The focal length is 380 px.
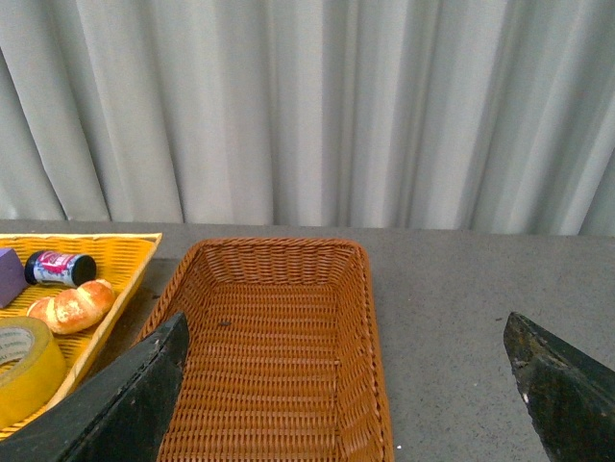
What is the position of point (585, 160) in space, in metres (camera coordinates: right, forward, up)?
(0.462, 0.631, 0.126)

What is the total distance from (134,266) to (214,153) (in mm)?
230

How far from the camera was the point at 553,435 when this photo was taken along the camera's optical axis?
82 millimetres

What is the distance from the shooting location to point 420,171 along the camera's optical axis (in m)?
0.70

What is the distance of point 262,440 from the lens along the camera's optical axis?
1.142 ft

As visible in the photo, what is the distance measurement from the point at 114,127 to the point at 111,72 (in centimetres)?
8.5

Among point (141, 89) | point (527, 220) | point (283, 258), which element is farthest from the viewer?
point (527, 220)

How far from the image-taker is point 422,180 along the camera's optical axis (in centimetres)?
70.4

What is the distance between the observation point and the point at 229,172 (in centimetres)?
67.1

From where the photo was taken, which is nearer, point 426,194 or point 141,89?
point 141,89

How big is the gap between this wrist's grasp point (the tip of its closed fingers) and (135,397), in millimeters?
50

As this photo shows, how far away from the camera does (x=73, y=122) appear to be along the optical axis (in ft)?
2.09

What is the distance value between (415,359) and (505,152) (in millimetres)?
427

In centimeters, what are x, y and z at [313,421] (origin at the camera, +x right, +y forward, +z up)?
(0.5, 36.5, -17.8)

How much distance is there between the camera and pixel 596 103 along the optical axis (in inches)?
23.51

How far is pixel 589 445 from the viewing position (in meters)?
0.07

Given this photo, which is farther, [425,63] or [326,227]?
[326,227]

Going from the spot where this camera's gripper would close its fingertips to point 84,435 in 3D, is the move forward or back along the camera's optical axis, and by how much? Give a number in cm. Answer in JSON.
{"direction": "back", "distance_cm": 4.0}

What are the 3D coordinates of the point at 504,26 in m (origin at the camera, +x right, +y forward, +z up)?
(0.281, 0.543, 0.300)

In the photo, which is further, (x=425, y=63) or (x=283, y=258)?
(x=425, y=63)

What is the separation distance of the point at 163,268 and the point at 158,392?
0.56 m

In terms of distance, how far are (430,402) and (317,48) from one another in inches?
19.61

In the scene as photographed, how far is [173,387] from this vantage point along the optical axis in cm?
9.0

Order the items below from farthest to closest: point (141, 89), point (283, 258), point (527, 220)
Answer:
1. point (527, 220)
2. point (141, 89)
3. point (283, 258)

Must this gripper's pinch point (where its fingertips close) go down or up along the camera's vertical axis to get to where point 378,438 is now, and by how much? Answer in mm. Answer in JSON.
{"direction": "down", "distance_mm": 133}

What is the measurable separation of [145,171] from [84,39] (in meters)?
0.21

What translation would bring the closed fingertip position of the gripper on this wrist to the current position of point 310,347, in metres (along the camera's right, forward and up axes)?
(-0.005, 0.341, -0.107)
